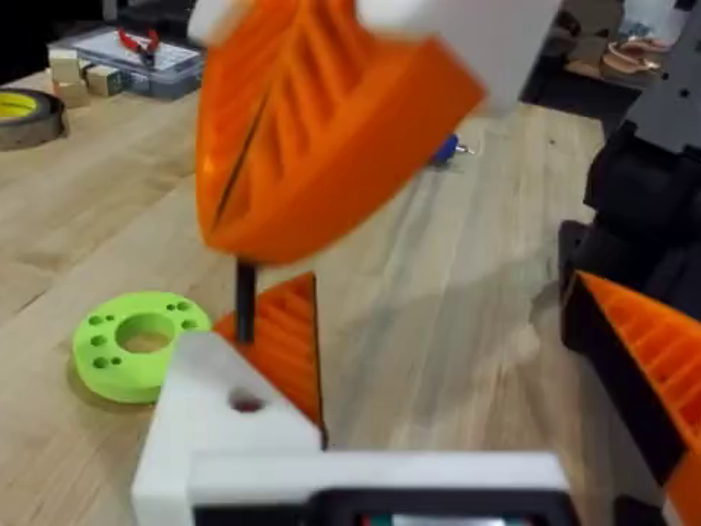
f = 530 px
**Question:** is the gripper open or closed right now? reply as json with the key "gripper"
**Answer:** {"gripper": "open"}

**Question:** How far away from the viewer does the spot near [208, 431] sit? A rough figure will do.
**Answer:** 0.14 meters.

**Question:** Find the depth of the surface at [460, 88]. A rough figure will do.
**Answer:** 0.09 meters.

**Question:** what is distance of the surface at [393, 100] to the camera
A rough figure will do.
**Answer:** 0.08 meters.

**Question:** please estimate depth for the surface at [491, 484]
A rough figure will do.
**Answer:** 0.12 meters.

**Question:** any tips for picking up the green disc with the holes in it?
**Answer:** grip it gently by its outer edge, with one finger on each side, and lift it straight up.

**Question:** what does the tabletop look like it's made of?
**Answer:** it looks like it's made of light-coloured wood.

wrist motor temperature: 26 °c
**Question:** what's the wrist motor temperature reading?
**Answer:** 26 °c

